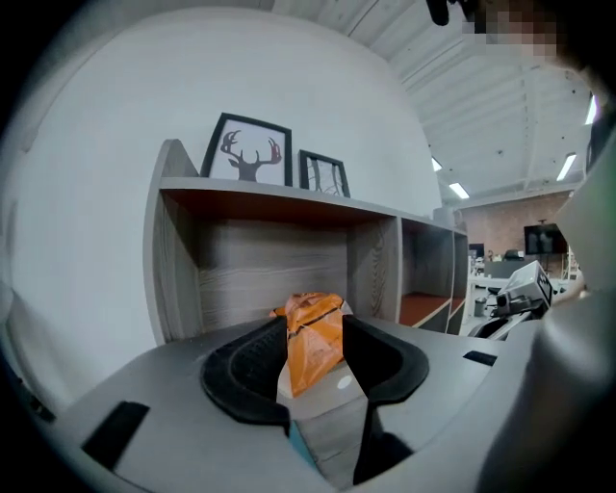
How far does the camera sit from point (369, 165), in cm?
37 centimetres
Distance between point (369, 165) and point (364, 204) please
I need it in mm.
281 millimetres
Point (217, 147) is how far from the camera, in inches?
8 inches
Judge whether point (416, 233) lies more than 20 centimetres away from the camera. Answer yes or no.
yes
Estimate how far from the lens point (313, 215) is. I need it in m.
0.21 metres
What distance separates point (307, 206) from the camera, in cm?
17 centimetres
